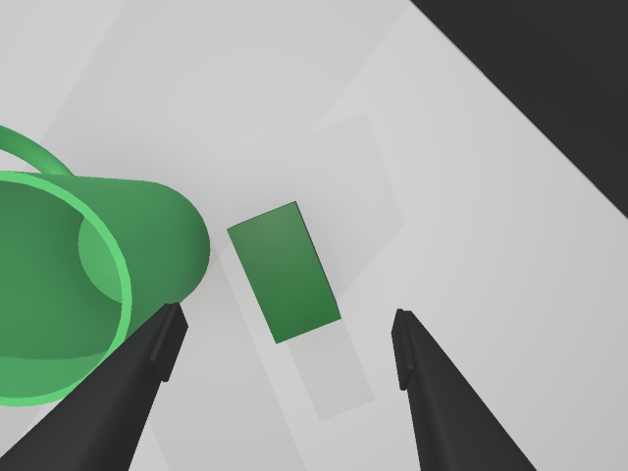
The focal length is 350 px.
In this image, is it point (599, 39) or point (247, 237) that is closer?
point (247, 237)

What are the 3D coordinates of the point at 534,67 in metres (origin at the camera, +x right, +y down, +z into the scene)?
(0.385, -0.294, 0.604)

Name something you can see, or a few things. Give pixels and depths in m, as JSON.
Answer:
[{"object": "mug", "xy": [79, 270], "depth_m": 0.192}, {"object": "block", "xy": [285, 272], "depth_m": 0.174}]

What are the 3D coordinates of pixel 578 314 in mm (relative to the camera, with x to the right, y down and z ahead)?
(163, 49, 213)

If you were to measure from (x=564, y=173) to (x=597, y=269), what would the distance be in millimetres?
63

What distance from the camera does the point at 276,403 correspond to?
214 mm

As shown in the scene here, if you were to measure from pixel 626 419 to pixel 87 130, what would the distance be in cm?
37.2

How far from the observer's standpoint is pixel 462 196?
202mm

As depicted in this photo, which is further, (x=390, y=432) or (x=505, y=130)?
(x=390, y=432)

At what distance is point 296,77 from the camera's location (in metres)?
0.191

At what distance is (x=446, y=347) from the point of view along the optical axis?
21.3 centimetres

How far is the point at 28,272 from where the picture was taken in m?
0.159

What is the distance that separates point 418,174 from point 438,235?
38 mm

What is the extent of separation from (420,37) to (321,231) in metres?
0.120

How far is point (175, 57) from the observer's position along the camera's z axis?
0.187 meters

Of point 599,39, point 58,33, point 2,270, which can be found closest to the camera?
point 2,270

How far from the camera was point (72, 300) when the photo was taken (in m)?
0.175

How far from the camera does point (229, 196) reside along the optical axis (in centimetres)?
19.8
